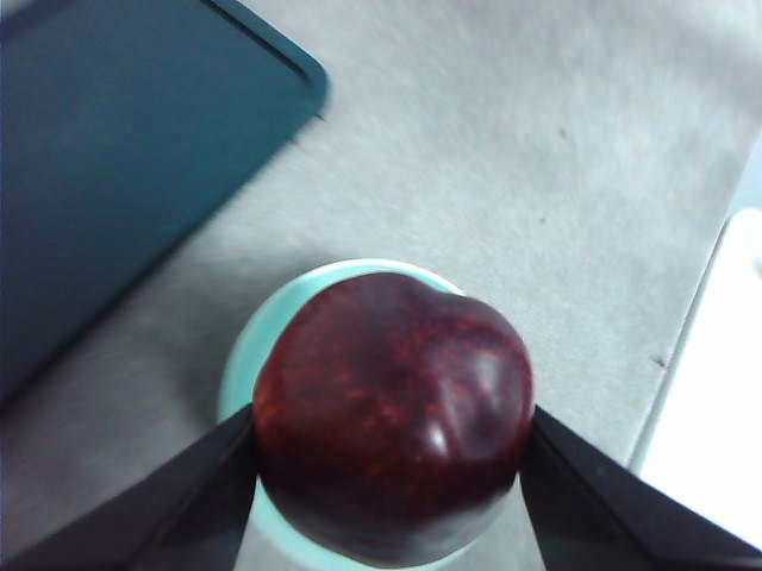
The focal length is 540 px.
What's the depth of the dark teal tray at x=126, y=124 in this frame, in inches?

11.3 inches

